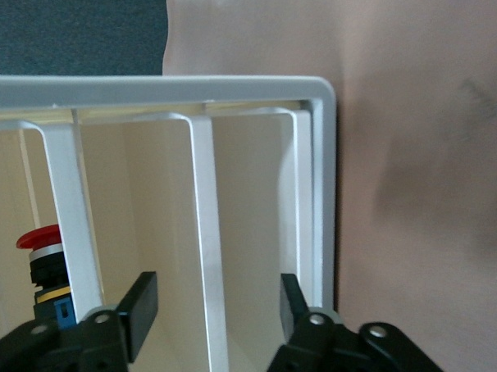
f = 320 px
What's the horizontal offset of the bottom drawer at (x=254, y=216) from the tool tip in this view? [inches] 0.9 inches to the right
What is the vertical displacement of the red-capped button at (x=39, y=249) from the gripper axis in the tool frame? [inches] 0.7 inches up
How far past the fingertips, in the pointing direction, is the red-capped button at (x=39, y=249)? [inches] 0.9 inches
up or down in the picture so the gripper points at the bottom drawer at (x=254, y=216) Up
